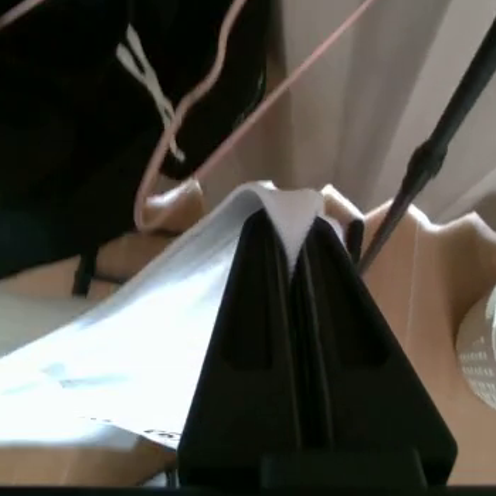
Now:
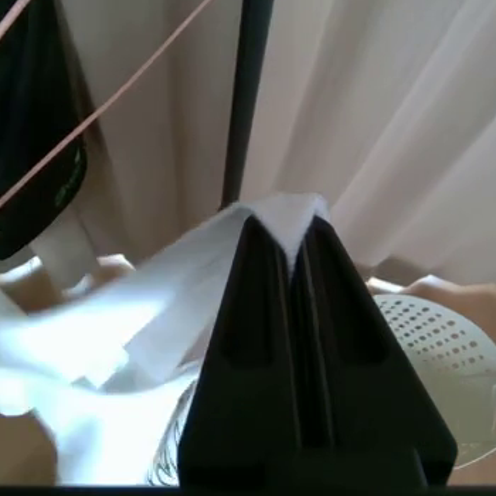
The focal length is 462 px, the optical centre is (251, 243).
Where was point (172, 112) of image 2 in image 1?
[360, 30]
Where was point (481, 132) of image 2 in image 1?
out of view
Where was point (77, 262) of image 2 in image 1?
[233, 184]
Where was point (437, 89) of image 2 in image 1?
out of view
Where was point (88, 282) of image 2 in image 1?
hidden
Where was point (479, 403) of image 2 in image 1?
out of view
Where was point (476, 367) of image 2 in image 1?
out of view
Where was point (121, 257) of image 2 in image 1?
[274, 182]
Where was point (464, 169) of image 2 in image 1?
out of view
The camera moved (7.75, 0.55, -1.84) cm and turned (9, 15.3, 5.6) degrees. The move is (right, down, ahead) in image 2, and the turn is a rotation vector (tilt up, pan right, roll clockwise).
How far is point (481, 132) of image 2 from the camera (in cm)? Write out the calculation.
Same point in image 1: out of view, so can't triangulate
Depth by eye: about 77.8 cm
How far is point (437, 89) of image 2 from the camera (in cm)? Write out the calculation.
Same point in image 1: out of view, so can't triangulate
Depth by eye: about 70.2 cm
